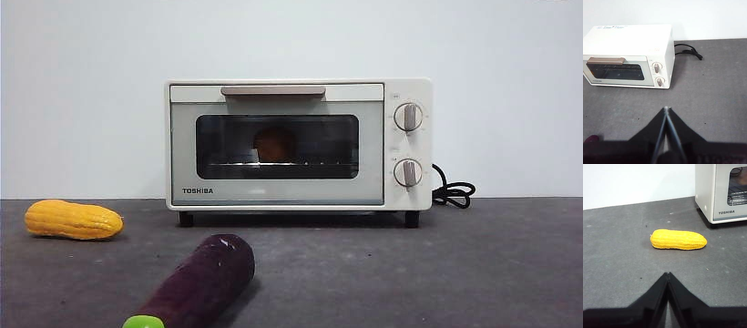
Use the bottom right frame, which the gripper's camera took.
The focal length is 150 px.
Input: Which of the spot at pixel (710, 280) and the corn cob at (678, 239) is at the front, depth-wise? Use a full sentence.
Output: Between the spot at pixel (710, 280) and the corn cob at (678, 239), the one closer to the camera is the spot at pixel (710, 280).
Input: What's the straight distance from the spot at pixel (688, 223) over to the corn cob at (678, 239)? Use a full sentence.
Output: Measured point to point, the spot at pixel (688, 223) and the corn cob at (678, 239) are 15.7 centimetres apart.
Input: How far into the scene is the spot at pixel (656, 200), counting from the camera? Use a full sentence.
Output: The z-distance from the camera to the spot at pixel (656, 200) is 76.1 centimetres.
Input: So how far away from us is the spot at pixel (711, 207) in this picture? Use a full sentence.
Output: The estimated depth of the spot at pixel (711, 207) from the camera is 39.7 centimetres.
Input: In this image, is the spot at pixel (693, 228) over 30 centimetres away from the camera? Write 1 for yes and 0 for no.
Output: 1
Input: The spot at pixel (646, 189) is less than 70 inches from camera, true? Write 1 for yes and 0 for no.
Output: 1
